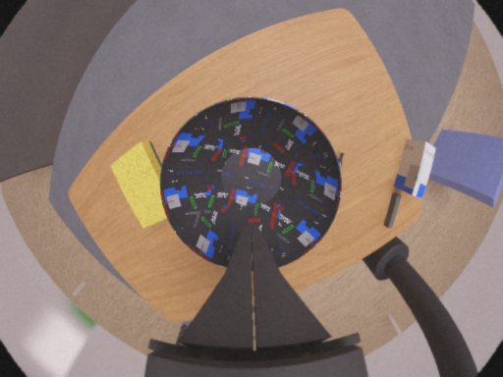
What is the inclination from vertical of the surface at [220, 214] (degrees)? 39
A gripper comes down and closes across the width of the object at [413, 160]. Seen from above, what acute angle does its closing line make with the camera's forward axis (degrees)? 78
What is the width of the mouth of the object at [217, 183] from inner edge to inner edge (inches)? 7
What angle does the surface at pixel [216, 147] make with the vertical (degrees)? 39
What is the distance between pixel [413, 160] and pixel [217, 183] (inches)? 11
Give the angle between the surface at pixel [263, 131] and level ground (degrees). 52
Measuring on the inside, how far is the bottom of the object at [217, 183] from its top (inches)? 3
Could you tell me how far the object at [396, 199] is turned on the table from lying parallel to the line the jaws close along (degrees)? 86
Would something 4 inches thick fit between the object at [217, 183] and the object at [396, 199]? yes
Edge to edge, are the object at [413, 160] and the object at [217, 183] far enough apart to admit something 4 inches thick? yes
